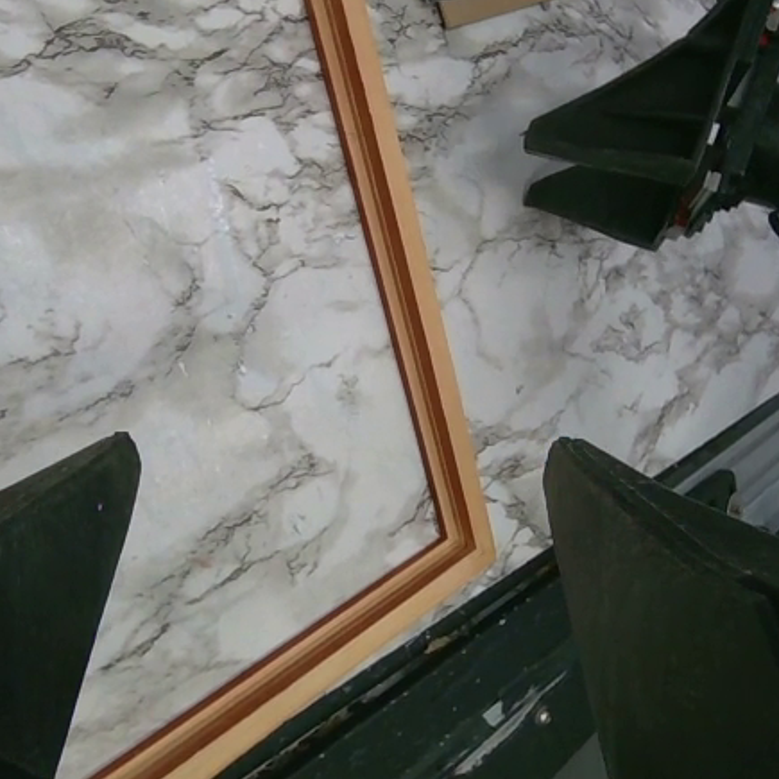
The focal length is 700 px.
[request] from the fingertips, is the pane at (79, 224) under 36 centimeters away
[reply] yes
